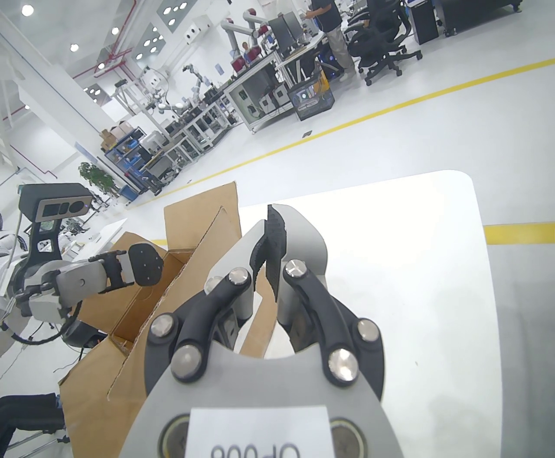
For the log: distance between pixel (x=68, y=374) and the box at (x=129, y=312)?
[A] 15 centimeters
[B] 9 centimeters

A

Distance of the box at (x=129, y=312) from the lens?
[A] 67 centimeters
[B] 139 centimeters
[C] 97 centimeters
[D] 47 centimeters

D

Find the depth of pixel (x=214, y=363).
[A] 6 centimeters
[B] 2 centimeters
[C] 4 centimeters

A

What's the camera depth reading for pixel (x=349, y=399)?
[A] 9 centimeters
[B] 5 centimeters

B

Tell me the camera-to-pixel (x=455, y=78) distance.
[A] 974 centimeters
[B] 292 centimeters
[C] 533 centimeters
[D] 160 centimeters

D

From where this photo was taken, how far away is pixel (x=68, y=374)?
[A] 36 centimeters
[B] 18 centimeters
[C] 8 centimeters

A

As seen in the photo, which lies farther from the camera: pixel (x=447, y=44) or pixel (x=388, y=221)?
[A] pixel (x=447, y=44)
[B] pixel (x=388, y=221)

A

